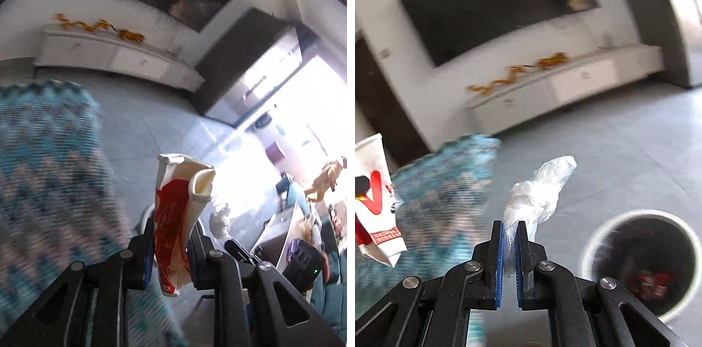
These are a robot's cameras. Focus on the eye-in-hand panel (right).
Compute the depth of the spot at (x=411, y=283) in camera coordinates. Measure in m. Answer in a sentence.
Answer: From the lens, the spot at (x=411, y=283) is about 0.060 meters away.
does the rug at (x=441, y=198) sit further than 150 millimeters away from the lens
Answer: yep
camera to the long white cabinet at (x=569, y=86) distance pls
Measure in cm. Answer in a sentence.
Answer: The camera is separated from the long white cabinet at (x=569, y=86) by 141.0 centimeters.
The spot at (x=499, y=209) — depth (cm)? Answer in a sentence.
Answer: The spot at (x=499, y=209) appears at a camera distance of 97.9 centimeters.
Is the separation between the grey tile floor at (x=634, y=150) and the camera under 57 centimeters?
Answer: nope
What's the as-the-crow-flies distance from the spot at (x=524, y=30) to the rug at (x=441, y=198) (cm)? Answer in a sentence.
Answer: The actual distance between the spot at (x=524, y=30) and the rug at (x=441, y=198) is close to 163.4 centimeters.
